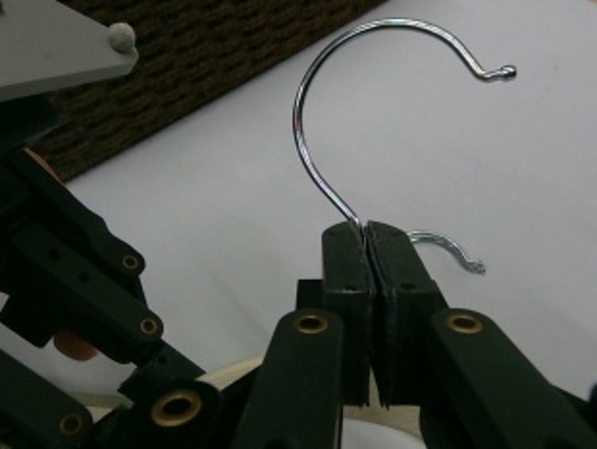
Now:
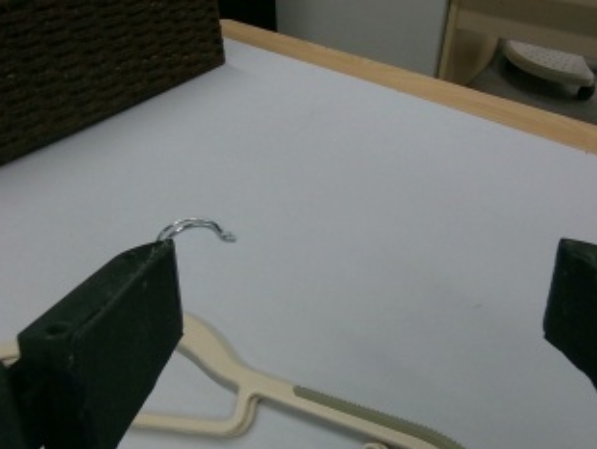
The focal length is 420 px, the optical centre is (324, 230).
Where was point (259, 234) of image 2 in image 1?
[516, 265]
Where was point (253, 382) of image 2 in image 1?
out of view
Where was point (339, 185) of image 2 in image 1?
out of view
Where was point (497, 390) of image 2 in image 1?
out of view
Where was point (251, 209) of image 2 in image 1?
[496, 221]
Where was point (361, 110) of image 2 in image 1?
out of view
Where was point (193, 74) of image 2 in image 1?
[377, 1]
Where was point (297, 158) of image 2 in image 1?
[548, 142]
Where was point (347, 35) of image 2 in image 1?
out of view
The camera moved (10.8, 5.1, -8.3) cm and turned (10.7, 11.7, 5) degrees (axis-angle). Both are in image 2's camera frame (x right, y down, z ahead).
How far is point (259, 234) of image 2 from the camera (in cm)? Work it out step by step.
Match in image 1: (516, 265)
Lens distortion: small
Without the rotation = (516, 265) rotated by (-10.7, -11.7, -5) degrees = (429, 328)
Shift in x = 429 − 259 = 170 px
Pixels from centre = 429 − 324 = 105 px
Depth = (focal length × move right − pixels from centre × move ahead) ÷ shift = (420 × 10.8 − 105 × (-8.3)) ÷ 170 = (4536 − (-871.5)) ÷ 170 = 5407.5 ÷ 170 = 31.8 cm
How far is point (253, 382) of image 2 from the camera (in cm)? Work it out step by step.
Match in image 1: out of view, so can't triangulate
Depth ≈ 22.9 cm
